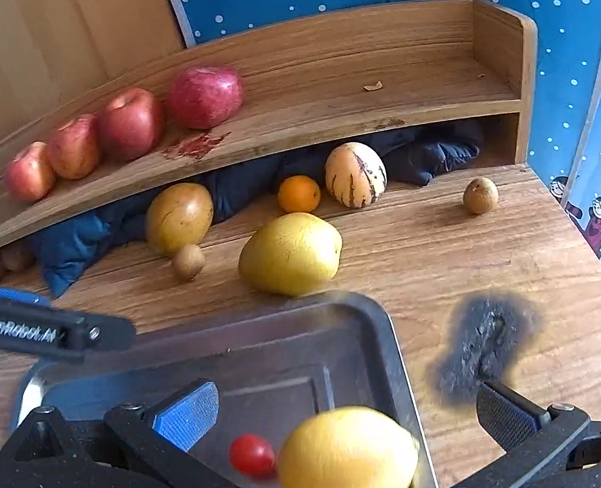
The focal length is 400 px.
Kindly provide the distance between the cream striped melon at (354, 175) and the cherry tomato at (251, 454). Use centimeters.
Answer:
Around 20.9 centimeters, point to point.
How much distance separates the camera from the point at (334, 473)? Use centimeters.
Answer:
Depth: 14.3 centimeters.
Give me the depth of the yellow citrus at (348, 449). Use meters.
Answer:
Looks like 0.146 meters.
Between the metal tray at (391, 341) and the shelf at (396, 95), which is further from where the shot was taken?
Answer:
The shelf.
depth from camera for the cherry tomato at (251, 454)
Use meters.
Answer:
Roughly 0.188 meters from the viewpoint.
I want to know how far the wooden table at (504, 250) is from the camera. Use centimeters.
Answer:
The camera is 26.1 centimeters from the wooden table at (504, 250).
